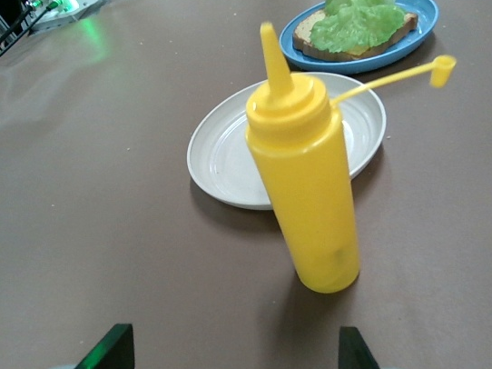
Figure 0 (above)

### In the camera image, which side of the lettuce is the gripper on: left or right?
left

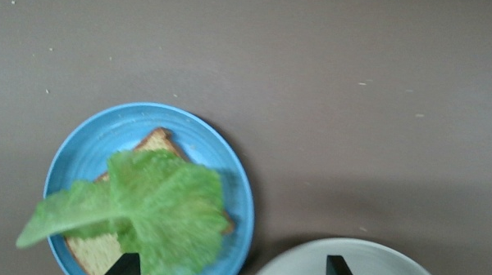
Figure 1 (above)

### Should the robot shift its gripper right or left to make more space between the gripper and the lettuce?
right

